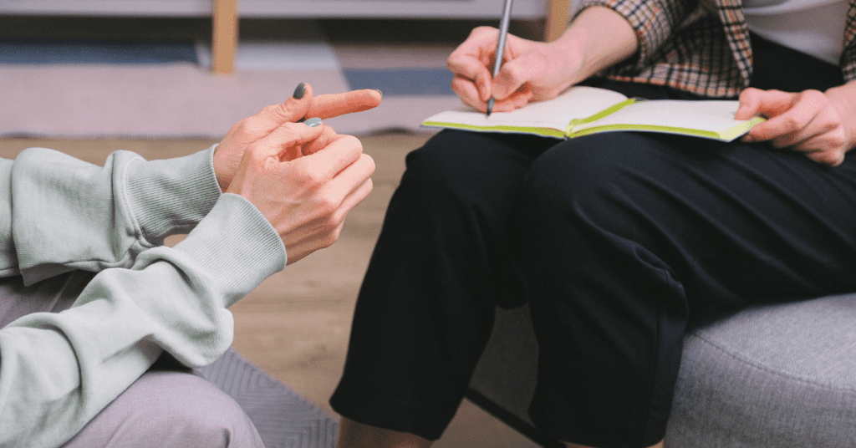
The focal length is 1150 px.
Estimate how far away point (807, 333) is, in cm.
86.8
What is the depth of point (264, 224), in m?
0.725
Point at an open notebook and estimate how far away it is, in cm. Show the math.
Location: (604, 117)
Edge pixels: (425, 119), (761, 117)
Span in the image = √((761 − 425)² + (119 − 117)²) = 336 px
Real span ≈ 28.0 cm
Distance = focal length × real span / span in the image = 1150 × 28.0 / 336 = 95.8 cm
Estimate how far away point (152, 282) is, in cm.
68.2
